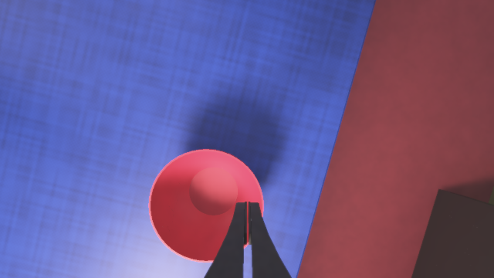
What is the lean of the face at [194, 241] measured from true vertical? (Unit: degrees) 20°
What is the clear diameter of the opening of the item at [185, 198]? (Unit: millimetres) 79 mm
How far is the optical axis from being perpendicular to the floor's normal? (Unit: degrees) 87°
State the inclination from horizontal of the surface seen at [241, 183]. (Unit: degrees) 47°
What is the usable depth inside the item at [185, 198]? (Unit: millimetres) 40 mm
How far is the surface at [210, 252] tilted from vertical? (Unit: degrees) 8°
